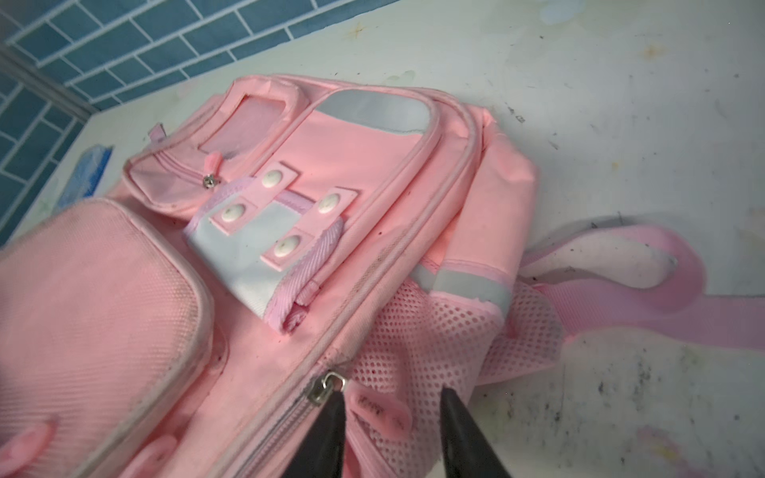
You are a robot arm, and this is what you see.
From the camera's view, relative to the pink strap seen at (662,298), the metal slider seen at (321,388) is on the left.
The way the metal slider seen at (321,388) must go, vertically in the frame, to land at the pink strap seen at (662,298) is up.
